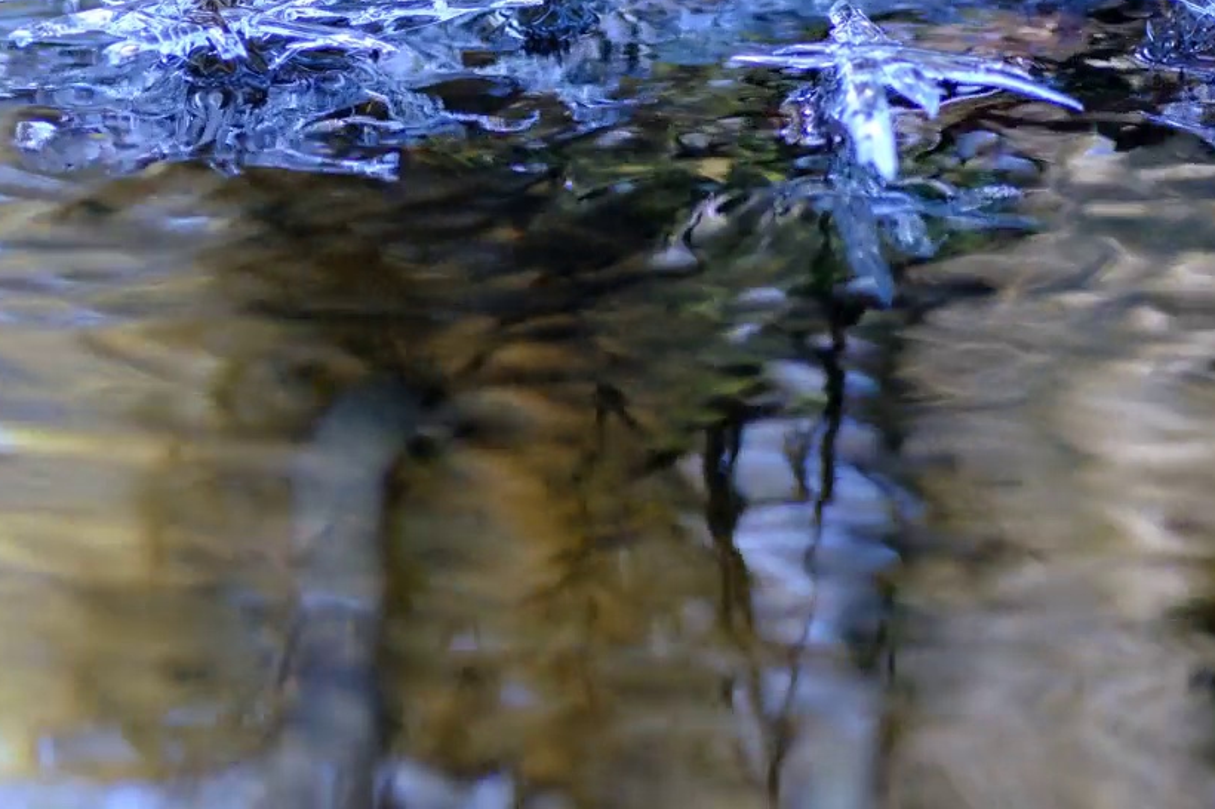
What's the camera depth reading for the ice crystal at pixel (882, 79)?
Somewhere near 36.8 centimeters.

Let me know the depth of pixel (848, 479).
It's roughly 28.5 centimeters from the lens.

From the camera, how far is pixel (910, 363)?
Depth: 30.2 centimeters.

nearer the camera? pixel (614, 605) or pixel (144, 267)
Going with pixel (614, 605).

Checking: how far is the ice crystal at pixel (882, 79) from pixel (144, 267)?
They're about 13.4 centimeters apart.

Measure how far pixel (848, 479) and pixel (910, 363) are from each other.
Straight line: 2.6 centimeters.

